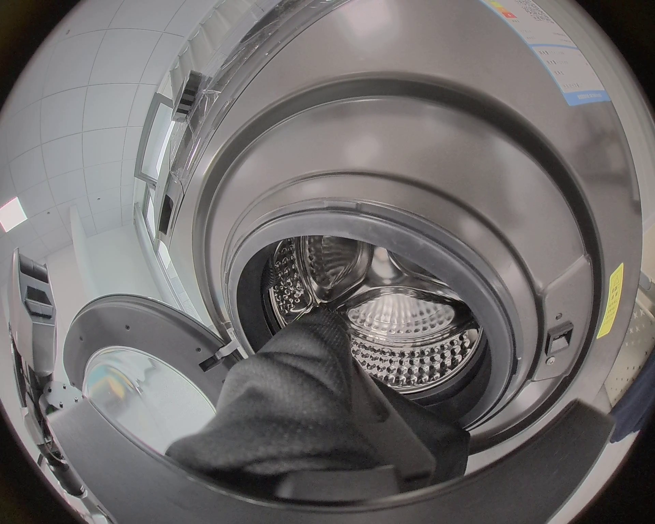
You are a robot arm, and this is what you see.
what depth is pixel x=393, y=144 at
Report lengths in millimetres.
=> 77 mm.
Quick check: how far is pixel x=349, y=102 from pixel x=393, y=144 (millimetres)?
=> 33 mm.
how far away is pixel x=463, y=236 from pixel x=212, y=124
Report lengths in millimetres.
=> 203 mm.
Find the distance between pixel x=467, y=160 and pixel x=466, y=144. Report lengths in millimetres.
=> 8 mm.
